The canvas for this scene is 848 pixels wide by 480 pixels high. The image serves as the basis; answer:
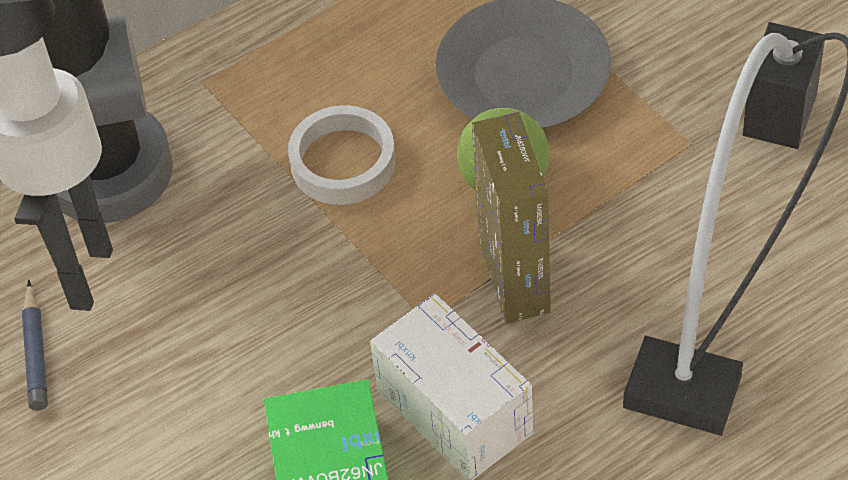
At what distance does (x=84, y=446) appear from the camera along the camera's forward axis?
5.683 feet

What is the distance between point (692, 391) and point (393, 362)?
247 mm

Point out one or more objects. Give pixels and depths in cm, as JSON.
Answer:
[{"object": "box", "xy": [453, 386], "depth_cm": 165.4}]

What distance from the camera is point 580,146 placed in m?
1.885

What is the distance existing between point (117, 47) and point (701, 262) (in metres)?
0.521

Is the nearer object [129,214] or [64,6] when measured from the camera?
[64,6]

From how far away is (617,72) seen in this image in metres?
1.935

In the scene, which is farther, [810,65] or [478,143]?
[810,65]

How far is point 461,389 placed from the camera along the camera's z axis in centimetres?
165.2

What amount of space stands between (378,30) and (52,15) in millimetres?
702

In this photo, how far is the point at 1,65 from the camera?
131.6cm

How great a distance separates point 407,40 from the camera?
1.972 meters

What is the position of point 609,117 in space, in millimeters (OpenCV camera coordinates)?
(170, -112, 1902)

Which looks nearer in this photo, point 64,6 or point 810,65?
point 64,6

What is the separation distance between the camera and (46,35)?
1.714 meters

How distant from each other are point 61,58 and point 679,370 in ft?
1.883

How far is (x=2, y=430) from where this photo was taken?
1.746 metres

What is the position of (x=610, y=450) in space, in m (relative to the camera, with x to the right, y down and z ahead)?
(0.153, 0.172, 1.700)
